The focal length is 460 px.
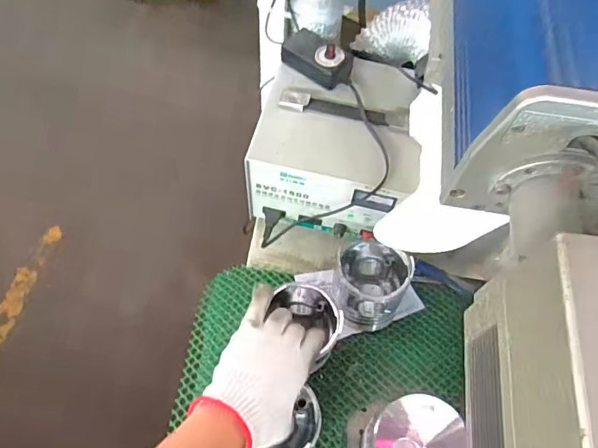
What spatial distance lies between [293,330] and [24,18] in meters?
1.78

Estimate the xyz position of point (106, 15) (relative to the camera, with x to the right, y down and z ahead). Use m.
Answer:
(-0.794, -0.861, 1.883)

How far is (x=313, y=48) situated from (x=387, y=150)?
0.17 metres

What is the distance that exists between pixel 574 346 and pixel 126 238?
1.34 m

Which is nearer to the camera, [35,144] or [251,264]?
[251,264]

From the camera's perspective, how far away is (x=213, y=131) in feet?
4.23

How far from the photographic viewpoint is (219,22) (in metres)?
2.09

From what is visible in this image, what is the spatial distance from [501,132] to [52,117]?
1929mm

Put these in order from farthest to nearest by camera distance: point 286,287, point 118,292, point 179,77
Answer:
point 179,77 > point 118,292 > point 286,287

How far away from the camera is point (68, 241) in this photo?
1403mm

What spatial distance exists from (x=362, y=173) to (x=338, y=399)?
264 millimetres

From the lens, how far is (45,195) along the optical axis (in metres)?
1.72

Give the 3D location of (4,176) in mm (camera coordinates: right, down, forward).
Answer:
(-1039, -166, 1609)

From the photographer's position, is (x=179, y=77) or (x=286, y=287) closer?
(x=286, y=287)

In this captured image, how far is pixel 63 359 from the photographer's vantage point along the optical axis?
1.27m

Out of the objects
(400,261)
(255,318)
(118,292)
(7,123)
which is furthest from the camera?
(7,123)

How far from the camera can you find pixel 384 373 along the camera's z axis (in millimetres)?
552

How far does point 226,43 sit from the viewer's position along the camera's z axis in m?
2.15

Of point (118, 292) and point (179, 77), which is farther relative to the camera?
point (179, 77)

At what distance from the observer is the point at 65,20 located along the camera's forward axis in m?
1.78

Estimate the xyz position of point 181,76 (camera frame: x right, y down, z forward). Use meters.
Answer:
(-0.552, -0.692, 2.149)

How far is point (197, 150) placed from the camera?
130.0 centimetres

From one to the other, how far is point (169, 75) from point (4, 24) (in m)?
0.67
